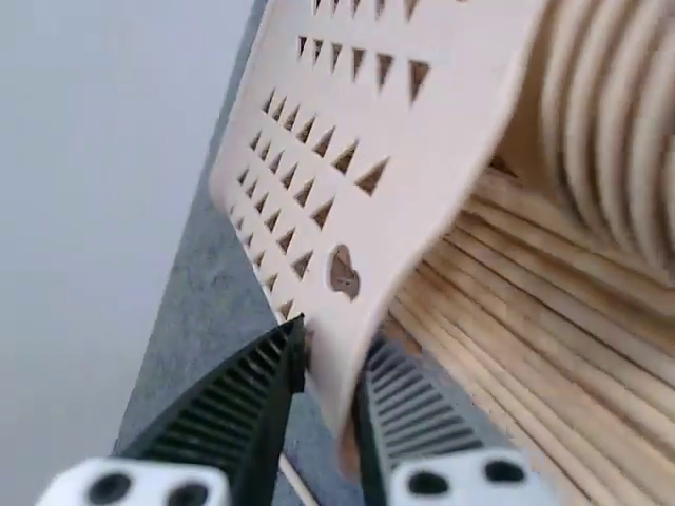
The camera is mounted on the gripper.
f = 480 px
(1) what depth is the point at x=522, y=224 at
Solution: 17.6 centimeters.
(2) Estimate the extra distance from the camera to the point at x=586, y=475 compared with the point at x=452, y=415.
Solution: 6.1 centimeters.
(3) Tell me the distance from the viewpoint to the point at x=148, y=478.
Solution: 7.2 centimeters.
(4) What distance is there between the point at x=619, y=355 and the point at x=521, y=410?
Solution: 3.7 centimeters.
